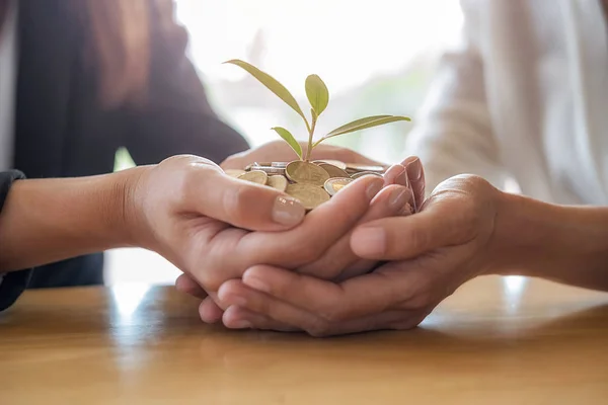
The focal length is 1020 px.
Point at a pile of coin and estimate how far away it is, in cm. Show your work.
Pixel: (307, 178)
Endpoints: (226, 172), (380, 176)
Size in pixels = √((380 − 226)² + (176 − 172)²) = 154 px
True size ≈ 8.6 cm
Distance = focal length × true size ÷ size in pixels = 1020 × 8.6 ÷ 154 = 57.0 cm
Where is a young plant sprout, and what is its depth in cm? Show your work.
Pixel: (316, 109)
Endpoints: (227, 63), (409, 119)
Size in pixels = √((409 − 227)² + (119 − 63)²) = 190 px
True size ≈ 11.0 cm
Distance = focal length × true size ÷ size in pixels = 1020 × 11.0 ÷ 190 = 59.1 cm
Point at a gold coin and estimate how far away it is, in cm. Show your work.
Pixel: (306, 173)
Endpoints: (286, 168), (327, 178)
Size in pixels = √((327 − 286)² + (178 − 168)²) = 42 px
True size ≈ 2.4 cm
Distance = focal length × true size ÷ size in pixels = 1020 × 2.4 ÷ 42 = 58.3 cm
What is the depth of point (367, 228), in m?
0.52
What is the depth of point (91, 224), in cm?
61.1
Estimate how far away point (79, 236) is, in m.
0.62
